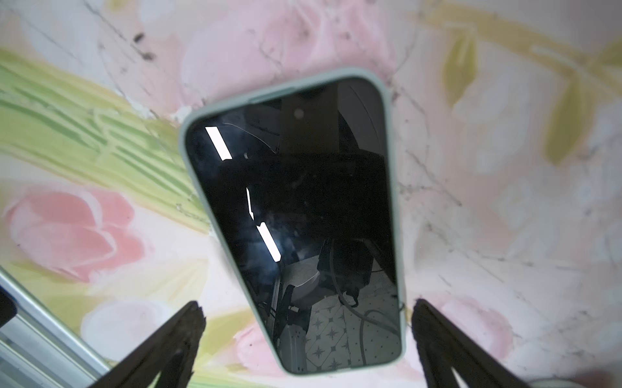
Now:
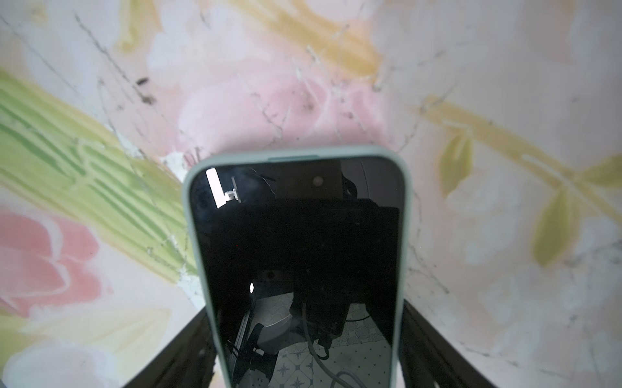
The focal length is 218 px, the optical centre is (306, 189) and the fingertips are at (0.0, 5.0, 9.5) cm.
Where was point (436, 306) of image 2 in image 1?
[450, 219]
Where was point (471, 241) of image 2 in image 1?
[481, 149]
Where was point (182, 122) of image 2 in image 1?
[184, 74]
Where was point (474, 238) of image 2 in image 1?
[484, 146]
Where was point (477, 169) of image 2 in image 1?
[483, 72]
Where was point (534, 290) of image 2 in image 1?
[547, 190]
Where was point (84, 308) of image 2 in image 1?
[134, 267]
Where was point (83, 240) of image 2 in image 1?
[119, 206]
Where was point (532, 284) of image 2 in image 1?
[545, 184]
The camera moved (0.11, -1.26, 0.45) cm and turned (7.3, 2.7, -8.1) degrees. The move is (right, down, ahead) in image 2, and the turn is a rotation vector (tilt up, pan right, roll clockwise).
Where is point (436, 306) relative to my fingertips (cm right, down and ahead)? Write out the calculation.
Match in image 1: (450, 219)
Lens distortion: small, but non-square pixels can throw off triangulation
Depth by eye ~ 9.1 cm
Right of the camera ~ 5.4 cm
Down from the camera ~ 4.6 cm
From the fingertips = (right, down, depth) - fingertips = (5.4, 4.6, 9.1) - (0.0, 5.0, 9.5) = (5.4, -0.4, -0.4) cm
Would the fingertips close on that exact spot? no
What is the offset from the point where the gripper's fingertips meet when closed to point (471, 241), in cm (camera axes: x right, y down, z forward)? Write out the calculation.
Match in image 1: (481, 149)
Lens distortion: small, but non-square pixels can throw off triangulation
Depth by eye ~ 8.2 cm
Right of the camera = (x - centre x) * depth / focal length = (471 - 306) * 8.2 / 218 = 6.2 cm
Down from the camera = (y - centre y) * depth / focal length = (241 - 189) * 8.2 / 218 = 2.0 cm
From the fingertips = (right, down, depth) - fingertips = (6.2, 2.0, 8.2) - (0.0, 5.0, 9.5) = (6.2, -3.0, -1.3) cm
Would the fingertips close on that exact spot? no
